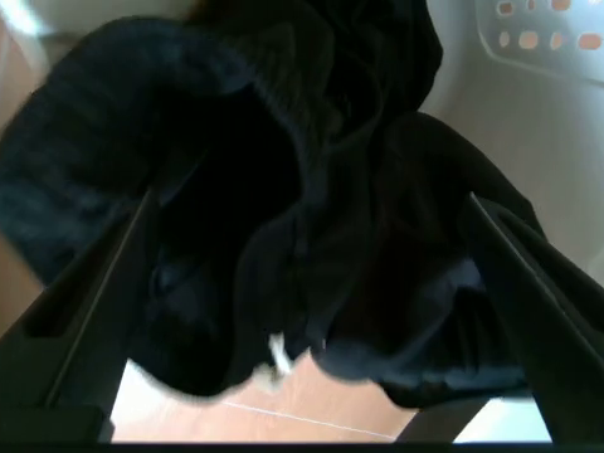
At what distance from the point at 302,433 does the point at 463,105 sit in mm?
634

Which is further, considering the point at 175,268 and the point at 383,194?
the point at 383,194

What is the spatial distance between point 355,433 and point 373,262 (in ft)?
2.17

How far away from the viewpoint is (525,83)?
421mm

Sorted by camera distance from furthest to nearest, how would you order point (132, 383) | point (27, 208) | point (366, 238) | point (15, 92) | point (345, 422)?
point (345, 422) → point (132, 383) → point (15, 92) → point (366, 238) → point (27, 208)

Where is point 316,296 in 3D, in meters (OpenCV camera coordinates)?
(0.008, 0.040, 0.232)

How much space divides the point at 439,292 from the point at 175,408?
1.984ft

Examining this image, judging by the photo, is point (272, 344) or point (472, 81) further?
point (472, 81)

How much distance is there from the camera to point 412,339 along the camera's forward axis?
0.817 ft

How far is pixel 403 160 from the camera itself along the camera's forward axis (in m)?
0.32

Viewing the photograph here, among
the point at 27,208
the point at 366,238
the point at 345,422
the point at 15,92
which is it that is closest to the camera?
the point at 27,208

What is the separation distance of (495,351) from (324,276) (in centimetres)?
12.8

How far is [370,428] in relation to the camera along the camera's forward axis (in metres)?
0.81

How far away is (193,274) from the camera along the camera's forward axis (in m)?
0.20

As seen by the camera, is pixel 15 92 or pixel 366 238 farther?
pixel 15 92

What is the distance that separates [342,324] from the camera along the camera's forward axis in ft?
0.81

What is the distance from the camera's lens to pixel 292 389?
72.6cm

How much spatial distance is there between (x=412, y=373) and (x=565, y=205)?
0.664ft

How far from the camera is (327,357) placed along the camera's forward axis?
0.832 ft

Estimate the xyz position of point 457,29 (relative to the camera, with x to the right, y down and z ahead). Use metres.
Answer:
(0.183, -0.233, 0.489)

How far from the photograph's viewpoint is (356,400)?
76.7cm

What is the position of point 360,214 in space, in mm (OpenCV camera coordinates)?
(37, -8, 266)

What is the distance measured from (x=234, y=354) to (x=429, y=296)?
12.5cm
